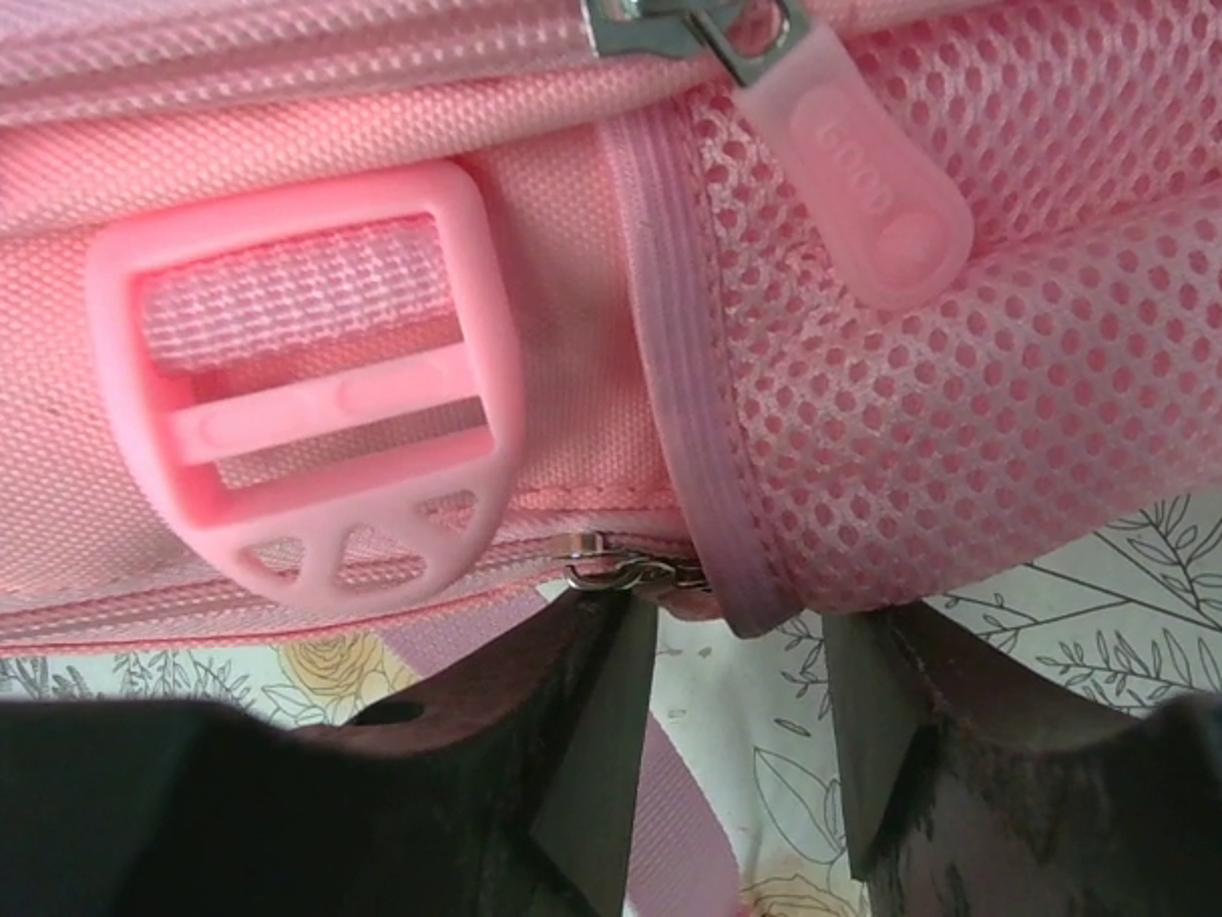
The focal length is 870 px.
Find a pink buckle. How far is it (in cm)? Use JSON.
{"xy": [179, 435], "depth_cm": 7.7}
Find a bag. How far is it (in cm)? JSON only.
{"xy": [748, 274], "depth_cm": 8.7}
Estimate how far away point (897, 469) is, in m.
0.092
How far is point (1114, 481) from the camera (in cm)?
9.6
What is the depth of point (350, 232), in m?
0.078
